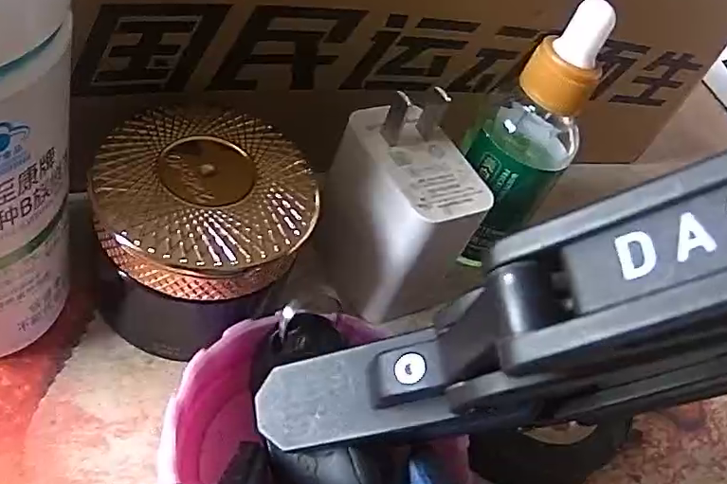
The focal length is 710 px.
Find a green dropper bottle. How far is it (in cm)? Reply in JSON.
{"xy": [526, 121], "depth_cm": 20.3}
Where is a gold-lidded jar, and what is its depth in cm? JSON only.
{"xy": [200, 206], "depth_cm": 16.7}
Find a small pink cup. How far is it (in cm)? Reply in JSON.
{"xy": [205, 405], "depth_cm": 15.6}
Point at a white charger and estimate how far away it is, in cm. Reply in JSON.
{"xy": [403, 206], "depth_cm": 18.6}
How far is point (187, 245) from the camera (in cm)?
16.0
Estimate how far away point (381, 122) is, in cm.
20.0
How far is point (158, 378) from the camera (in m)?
0.19
